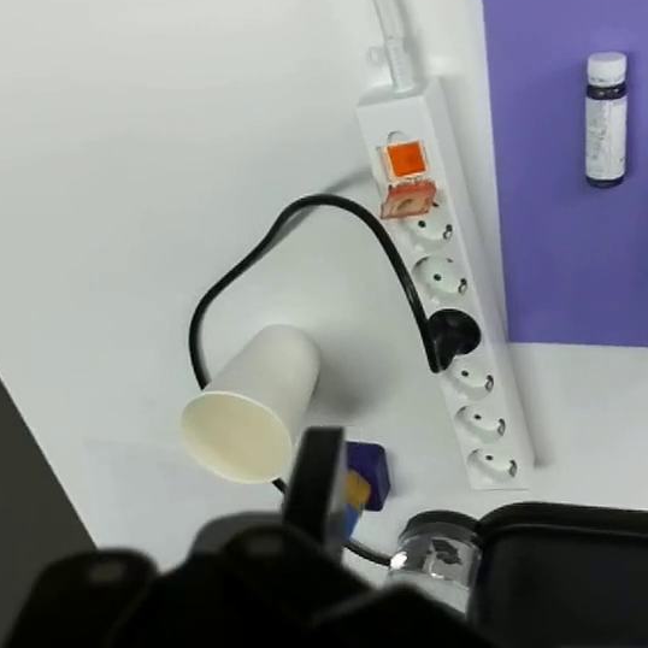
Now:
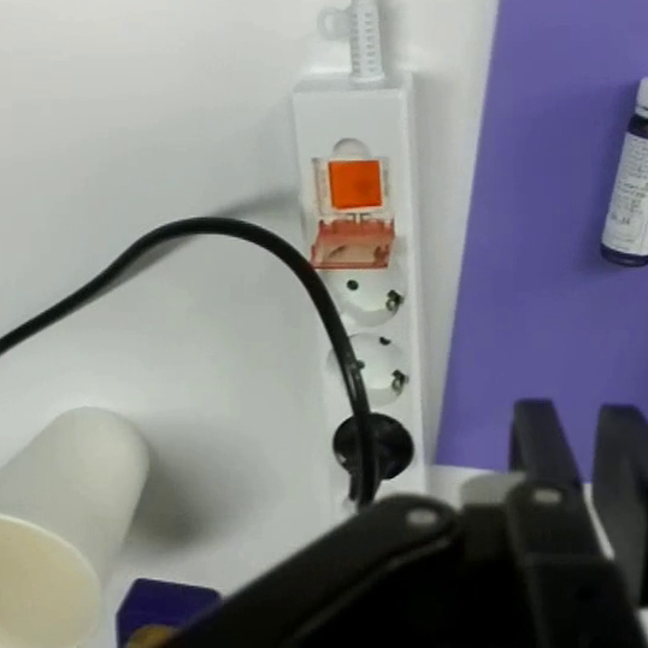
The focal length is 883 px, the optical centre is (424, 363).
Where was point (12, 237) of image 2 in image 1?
[213, 218]
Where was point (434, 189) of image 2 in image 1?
[468, 151]
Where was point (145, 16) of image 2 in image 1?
[267, 68]
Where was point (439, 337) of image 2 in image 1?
[492, 250]
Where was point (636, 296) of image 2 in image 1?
[619, 206]
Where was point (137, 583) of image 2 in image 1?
hidden
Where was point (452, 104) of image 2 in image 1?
[468, 92]
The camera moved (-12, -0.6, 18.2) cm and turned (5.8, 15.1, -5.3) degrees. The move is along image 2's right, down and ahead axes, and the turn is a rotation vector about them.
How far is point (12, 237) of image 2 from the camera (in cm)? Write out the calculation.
Same point in image 1: (213, 218)
Lens distortion: small
Corrected for the turn = (213, 218) rotated by (-5.8, -15.1, 5.3) degrees = (-39, 267)
Parallax in x = -39 − 12 = -51 px
Pixels from centre = -39 − 424 = -463 px
Depth = (focal length × move right − pixels from centre × move ahead) ÷ parallax = (883 × (-12) − (-463) × 18.2) ÷ (-51) = (-10596 − (-8426.6)) ÷ (-51) = -2169.4 ÷ (-51) = 42.5 cm
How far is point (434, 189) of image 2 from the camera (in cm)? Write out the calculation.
Same point in image 1: (468, 151)
Lens distortion: small
Corrected for the turn = (468, 151) rotated by (-5.8, -15.1, 5.3) degrees = (249, 235)
Parallax in x = 249 − 434 = -185 px
Pixels from centre = 249 − 424 = -175 px
Depth = (focal length × move right − pixels from centre × move ahead) ÷ parallax = (883 × (-12) − (-175) × 18.2) ÷ (-185) = (-10596 − (-3185)) ÷ (-185) = -7411 ÷ (-185) = 40.1 cm
